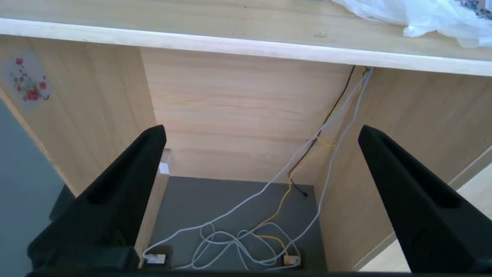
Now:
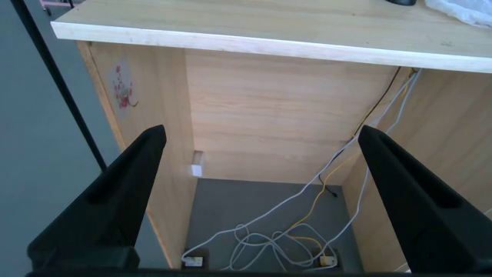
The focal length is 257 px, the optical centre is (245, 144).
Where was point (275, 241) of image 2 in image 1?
[240, 239]
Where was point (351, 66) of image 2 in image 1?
[306, 65]
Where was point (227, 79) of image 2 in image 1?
[185, 77]
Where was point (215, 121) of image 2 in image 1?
[179, 119]
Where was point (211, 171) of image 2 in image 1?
[179, 168]
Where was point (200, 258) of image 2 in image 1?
[162, 256]
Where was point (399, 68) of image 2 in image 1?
[354, 67]
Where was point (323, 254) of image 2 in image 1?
[285, 253]
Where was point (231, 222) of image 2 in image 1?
[197, 220]
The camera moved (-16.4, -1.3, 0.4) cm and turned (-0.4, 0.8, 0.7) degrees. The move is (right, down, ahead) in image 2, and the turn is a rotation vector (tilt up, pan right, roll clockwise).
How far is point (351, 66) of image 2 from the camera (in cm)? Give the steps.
Match in image 1: (306, 65)
Lens distortion: small
Without the rotation = (306, 65) rotated by (0.4, -0.8, -0.7) degrees = (301, 63)
Parallax in x = 301 - 351 = -50 px
Pixels from centre = 301 - 245 = 56 px
Depth = (focal length · move right - pixels from centre · move ahead) / parallax = (257 · (-16.4) - 56 · 0.4) / (-50) = (-4214.8 - 22.4) / (-50) = -4237.2 / (-50) = 84.7 cm
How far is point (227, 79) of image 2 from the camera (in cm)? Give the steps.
Match in image 1: (185, 77)
Lens distortion: small
Without the rotation = (185, 77) rotated by (0.4, -0.8, -0.7) degrees = (180, 76)
Parallax in x = 180 - 227 = -47 px
Pixels from centre = 180 - 245 = -65 px
Depth = (focal length · move right - pixels from centre · move ahead) / parallax = (257 · (-16.4) - (-65) · 0.4) / (-47) = (-4214.8 - (-26)) / (-47) = -4188.8 / (-47) = 89.1 cm
